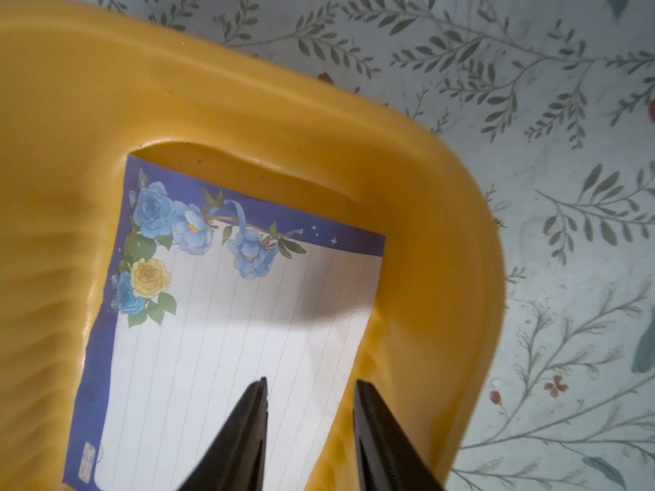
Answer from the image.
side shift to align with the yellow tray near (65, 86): left by 79 mm
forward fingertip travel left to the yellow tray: 34 mm
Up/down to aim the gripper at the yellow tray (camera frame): up
